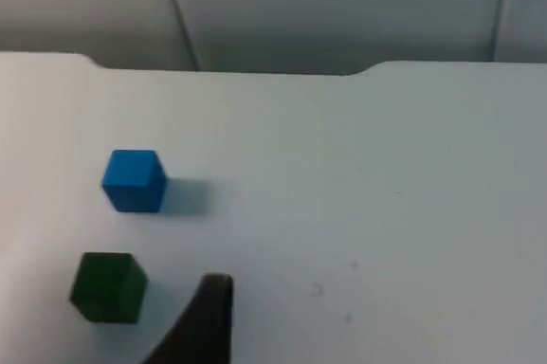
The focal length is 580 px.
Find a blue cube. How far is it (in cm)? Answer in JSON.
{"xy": [135, 180], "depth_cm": 58.7}
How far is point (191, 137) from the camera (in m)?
0.68
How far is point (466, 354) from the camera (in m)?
0.48
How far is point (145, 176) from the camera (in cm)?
58.7
